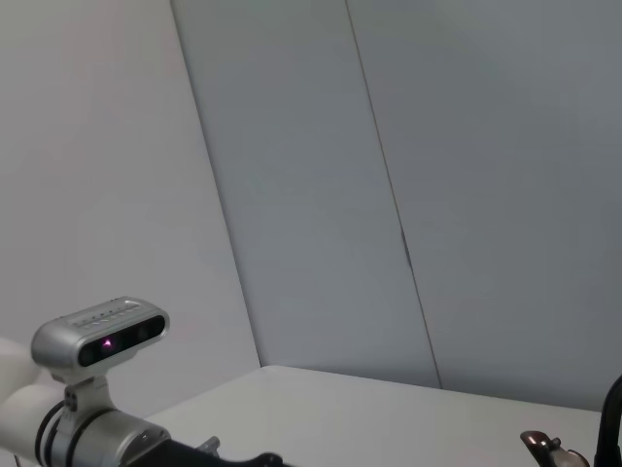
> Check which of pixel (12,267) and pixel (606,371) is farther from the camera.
pixel (12,267)
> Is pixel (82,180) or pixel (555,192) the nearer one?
pixel (555,192)
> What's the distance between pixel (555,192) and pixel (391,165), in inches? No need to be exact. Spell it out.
eight inches
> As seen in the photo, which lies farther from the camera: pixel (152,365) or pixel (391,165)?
pixel (152,365)
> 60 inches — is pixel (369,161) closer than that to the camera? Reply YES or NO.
YES
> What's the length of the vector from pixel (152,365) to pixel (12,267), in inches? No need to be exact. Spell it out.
ten inches
